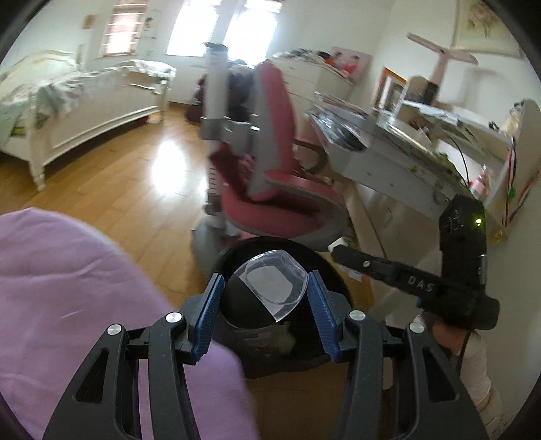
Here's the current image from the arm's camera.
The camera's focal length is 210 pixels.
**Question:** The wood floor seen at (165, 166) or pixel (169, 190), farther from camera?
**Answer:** The wood floor seen at (165, 166)

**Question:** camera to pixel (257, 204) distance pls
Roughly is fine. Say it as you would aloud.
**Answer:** Fifty-nine centimetres

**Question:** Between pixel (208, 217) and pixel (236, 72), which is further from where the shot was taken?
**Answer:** Pixel (236, 72)

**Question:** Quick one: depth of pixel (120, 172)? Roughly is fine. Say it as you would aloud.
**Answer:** One hundred nineteen centimetres

